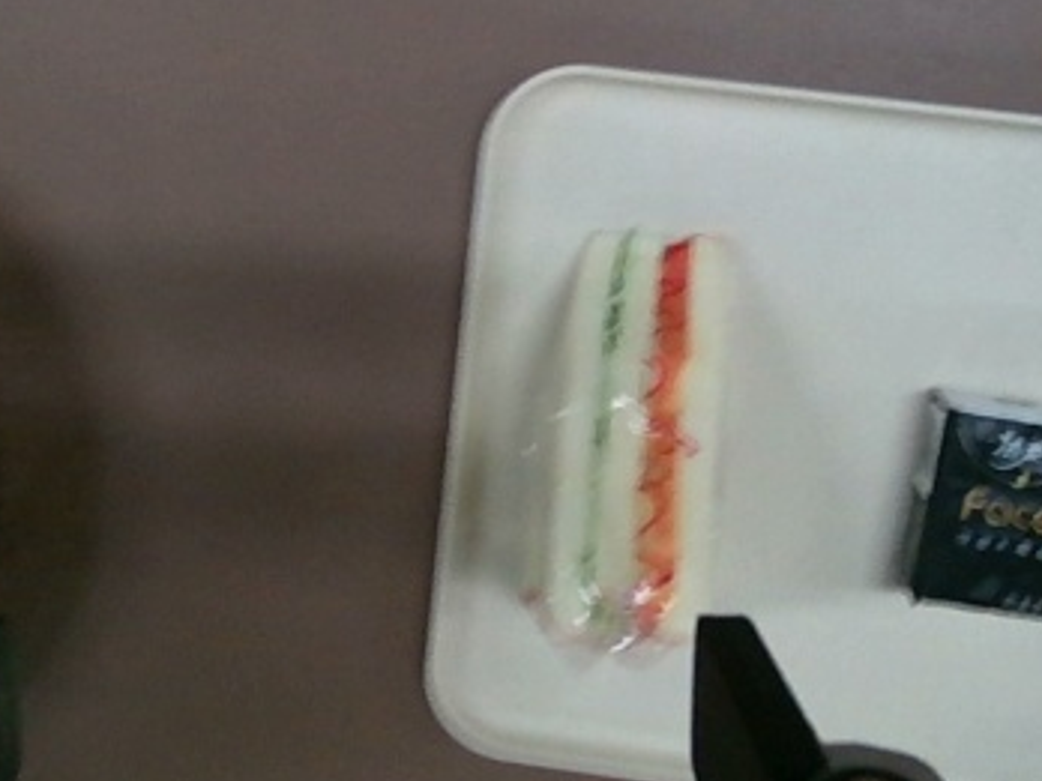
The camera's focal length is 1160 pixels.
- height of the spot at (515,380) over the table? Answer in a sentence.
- Measured up from the table, the spot at (515,380) is at 0.0 cm.
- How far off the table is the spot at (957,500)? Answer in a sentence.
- Relative to the table, the height of the spot at (957,500) is 2.8 cm.
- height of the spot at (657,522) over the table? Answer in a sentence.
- Measured up from the table, the spot at (657,522) is at 5.1 cm.
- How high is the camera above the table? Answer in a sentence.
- The camera is 42.3 cm above the table.
